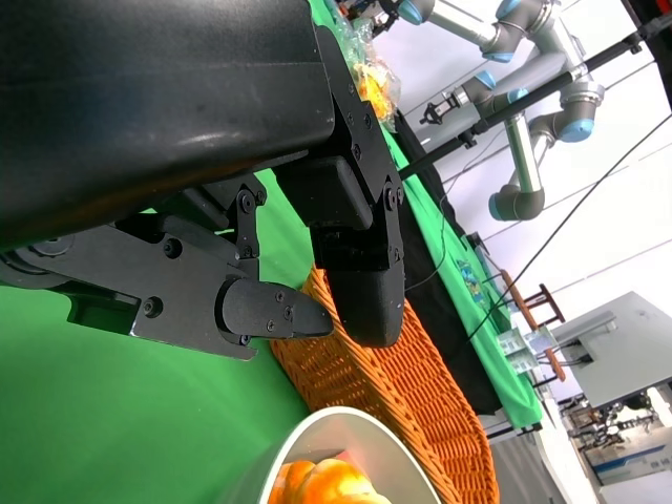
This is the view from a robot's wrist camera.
Of the two, the spot at (604, 260) and the spot at (393, 100), which one is farther back? Tell me briefly.

The spot at (604, 260), I'd say.

How far does the camera sit from the spot at (520, 344)? Measure in centimetres. Roughly is fine. Tell me briefly.

Somewhere near 100 cm.

How far away does the spot at (635, 329) sit from the point where this was shot? Measure in centimetres. Roughly is fine. Answer in a sentence.

It's about 135 cm away.

Is the spot at (522, 376) at a shallower depth than the spot at (597, 49)? Return a boolean.

true

What's the distance to the spot at (504, 437) from the camera position? Measure in centimetres. Roughly is fine. Tell me briefly.

103 cm from the camera.

how far is the spot at (522, 376) from the spot at (597, 49) in real life
Measure in centimetres. Roughly is fine. Tell me briefly.

Close to 146 cm.

